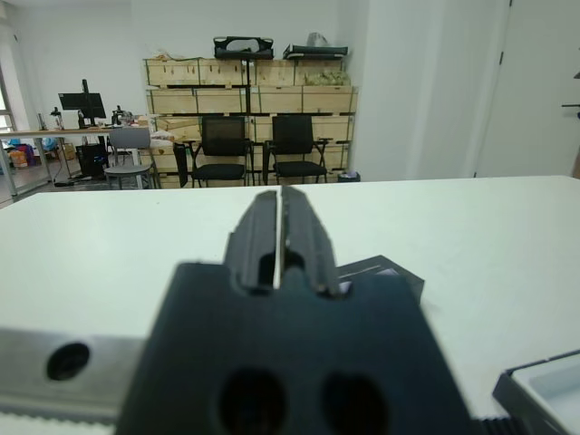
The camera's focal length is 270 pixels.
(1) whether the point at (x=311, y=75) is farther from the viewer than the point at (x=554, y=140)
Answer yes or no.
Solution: Yes
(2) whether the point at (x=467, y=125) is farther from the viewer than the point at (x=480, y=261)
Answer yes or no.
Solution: Yes
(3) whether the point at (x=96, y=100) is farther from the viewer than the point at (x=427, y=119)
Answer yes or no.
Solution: Yes
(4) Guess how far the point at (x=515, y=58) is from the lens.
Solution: About 1.98 m
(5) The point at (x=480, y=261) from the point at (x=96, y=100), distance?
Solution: About 3.80 m
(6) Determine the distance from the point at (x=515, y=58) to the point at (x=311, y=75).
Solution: About 1.67 m
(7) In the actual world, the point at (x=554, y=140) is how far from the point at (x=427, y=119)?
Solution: About 0.90 m
